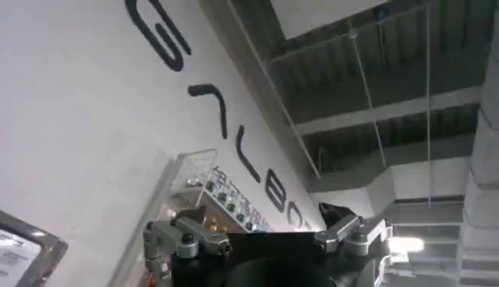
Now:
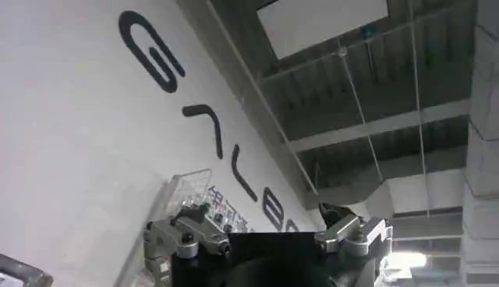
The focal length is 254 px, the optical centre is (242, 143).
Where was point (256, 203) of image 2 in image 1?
[259, 185]
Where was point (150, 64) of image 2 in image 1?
[157, 41]
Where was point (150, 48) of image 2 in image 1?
[157, 24]
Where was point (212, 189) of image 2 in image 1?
[216, 169]
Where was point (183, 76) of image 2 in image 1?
[189, 54]
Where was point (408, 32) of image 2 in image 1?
[423, 14]
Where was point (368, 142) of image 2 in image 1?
[374, 127]
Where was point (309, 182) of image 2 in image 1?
[313, 165]
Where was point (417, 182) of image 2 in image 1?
[421, 170]
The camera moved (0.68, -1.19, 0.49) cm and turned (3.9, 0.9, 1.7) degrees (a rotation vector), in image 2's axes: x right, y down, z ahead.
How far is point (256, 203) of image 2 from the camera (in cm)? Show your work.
Match in image 1: (259, 185)
Lens distortion: small
With the camera's turn undone = (259, 185) rotated by (-3.9, -0.9, -1.7) degrees = (257, 202)
Parallax in x = 257 − 256 = 1 px, too small to triangulate
Estimated depth ≈ 227.7 cm
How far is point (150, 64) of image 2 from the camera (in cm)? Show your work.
Match in image 1: (157, 41)
Lens distortion: small
With the camera's turn undone = (157, 41) rotated by (-3.9, -0.9, -1.7) degrees = (152, 63)
Parallax in x = 152 − 150 = 2 px, too small to triangulate
Estimated depth ≈ 161.6 cm
